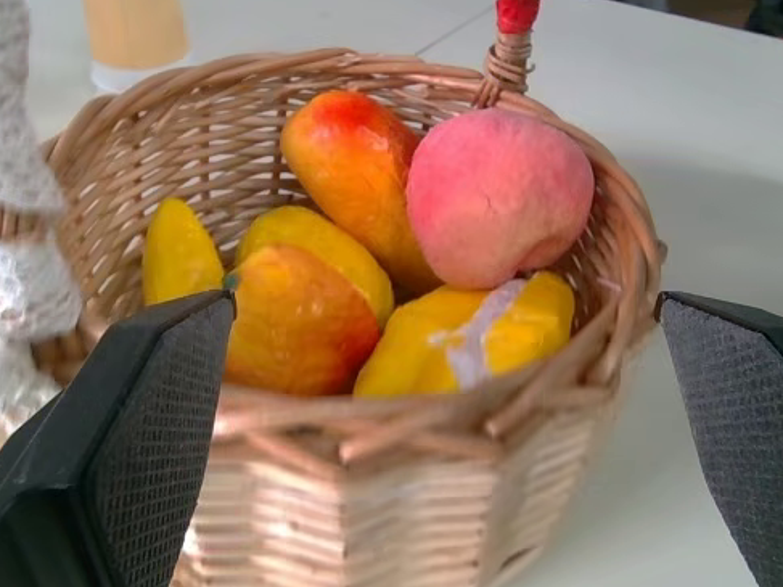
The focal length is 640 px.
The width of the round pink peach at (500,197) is 64 millimeters.
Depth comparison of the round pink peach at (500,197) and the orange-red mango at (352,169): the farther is the orange-red mango.
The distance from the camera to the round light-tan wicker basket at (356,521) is 137 millimeters.
